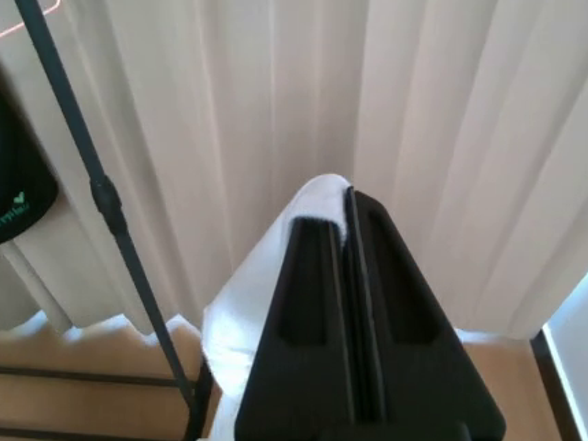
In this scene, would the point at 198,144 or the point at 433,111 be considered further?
the point at 198,144

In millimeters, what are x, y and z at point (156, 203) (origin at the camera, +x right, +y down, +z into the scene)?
(-297, -37, 987)

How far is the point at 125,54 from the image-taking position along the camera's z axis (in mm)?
712

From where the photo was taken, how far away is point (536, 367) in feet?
4.077

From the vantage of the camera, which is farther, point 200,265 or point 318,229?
point 200,265

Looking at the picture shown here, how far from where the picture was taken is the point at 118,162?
96.8cm

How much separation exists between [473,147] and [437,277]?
40.5 cm

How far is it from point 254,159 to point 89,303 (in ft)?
2.425

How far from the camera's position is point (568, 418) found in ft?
3.582

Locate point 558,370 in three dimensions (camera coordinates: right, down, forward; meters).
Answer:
(0.706, 0.400, 1.159)

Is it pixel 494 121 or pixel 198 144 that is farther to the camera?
pixel 198 144

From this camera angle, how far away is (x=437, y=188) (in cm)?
88.1

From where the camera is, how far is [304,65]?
727mm

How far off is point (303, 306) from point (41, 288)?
4.256ft

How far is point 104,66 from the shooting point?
2.539 feet

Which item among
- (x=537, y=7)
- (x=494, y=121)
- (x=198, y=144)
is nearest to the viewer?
(x=537, y=7)

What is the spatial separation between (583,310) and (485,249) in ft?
1.087

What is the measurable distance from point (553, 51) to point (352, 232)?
697mm

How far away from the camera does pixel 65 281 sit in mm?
1206

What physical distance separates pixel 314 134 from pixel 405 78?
0.191m

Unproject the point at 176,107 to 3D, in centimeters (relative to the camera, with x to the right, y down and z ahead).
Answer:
(-21.1, -20.3, 81.6)

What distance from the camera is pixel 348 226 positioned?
0.120 metres

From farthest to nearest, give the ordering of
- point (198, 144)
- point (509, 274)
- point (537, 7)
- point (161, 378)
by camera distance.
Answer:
point (161, 378)
point (509, 274)
point (198, 144)
point (537, 7)
